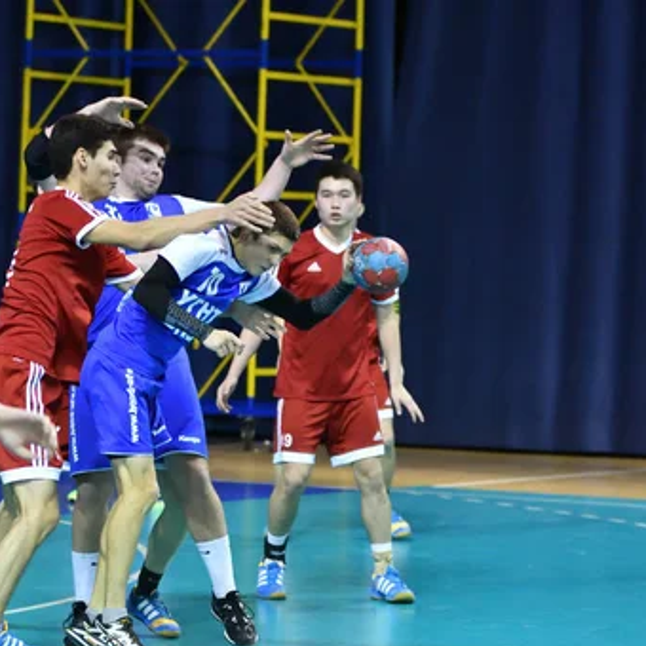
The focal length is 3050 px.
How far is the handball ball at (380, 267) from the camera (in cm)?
1119.0
